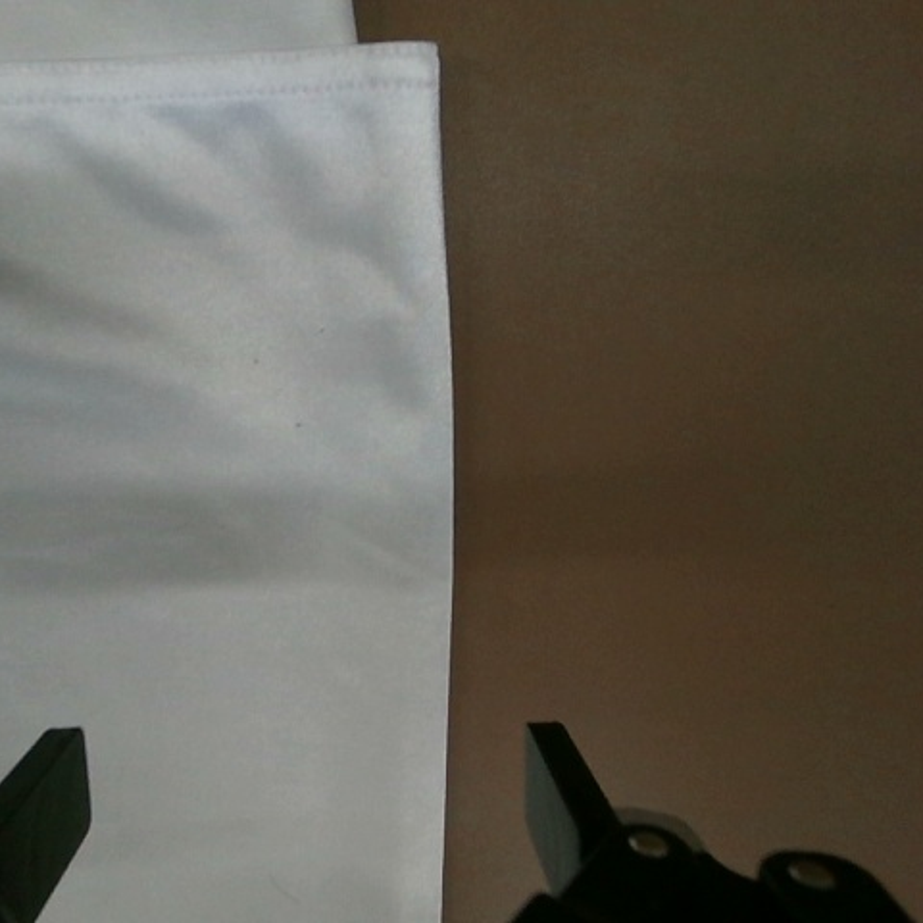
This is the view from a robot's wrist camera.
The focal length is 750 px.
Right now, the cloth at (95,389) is 12.8cm from the gripper tips.
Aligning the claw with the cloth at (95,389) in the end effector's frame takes 7.0cm to the left and 7.5cm up.
